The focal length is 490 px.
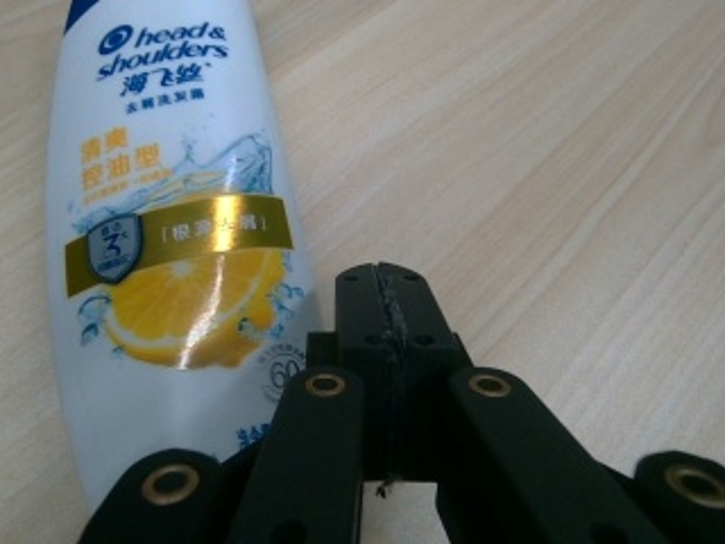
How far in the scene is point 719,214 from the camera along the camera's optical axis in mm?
173

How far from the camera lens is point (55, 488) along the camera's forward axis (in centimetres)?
11.2

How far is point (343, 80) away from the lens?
170 mm

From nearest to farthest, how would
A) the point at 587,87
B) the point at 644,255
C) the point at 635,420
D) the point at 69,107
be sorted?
1. the point at 69,107
2. the point at 635,420
3. the point at 644,255
4. the point at 587,87

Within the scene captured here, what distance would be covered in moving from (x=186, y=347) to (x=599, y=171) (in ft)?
0.480

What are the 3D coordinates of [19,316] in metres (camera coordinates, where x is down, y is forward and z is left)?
(0.012, 0.125, 0.091)

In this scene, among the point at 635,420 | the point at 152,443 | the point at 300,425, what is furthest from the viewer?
the point at 635,420

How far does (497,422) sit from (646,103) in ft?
0.565

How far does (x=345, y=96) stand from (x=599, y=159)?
0.295 ft

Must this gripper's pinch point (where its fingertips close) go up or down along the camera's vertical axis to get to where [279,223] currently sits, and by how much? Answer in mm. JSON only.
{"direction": "up", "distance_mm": 19}

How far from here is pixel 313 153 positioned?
0.157 metres

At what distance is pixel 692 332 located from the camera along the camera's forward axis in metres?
0.155

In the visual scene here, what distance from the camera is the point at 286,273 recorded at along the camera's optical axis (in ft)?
0.366

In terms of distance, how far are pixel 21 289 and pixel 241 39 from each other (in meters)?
0.090

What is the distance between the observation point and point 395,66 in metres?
0.176

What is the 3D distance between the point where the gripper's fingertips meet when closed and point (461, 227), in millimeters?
55

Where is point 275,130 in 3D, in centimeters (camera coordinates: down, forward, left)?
(-3.7, 12.8, 2.3)

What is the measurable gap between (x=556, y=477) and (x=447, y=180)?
0.391 feet

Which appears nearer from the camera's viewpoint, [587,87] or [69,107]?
[69,107]

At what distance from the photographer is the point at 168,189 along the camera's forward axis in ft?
0.353

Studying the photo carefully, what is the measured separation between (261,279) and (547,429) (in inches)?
2.63

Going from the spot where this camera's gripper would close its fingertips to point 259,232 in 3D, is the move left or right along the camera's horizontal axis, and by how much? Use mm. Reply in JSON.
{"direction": "left", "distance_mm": 26}

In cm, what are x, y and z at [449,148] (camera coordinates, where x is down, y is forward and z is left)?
(-4.1, 16.6, -2.9)

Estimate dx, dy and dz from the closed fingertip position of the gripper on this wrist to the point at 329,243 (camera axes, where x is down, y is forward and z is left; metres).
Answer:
(-0.016, 0.033, 0.013)

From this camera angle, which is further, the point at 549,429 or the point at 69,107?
the point at 69,107

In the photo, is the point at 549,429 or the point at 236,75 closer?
the point at 549,429

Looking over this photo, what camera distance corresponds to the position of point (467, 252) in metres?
0.153
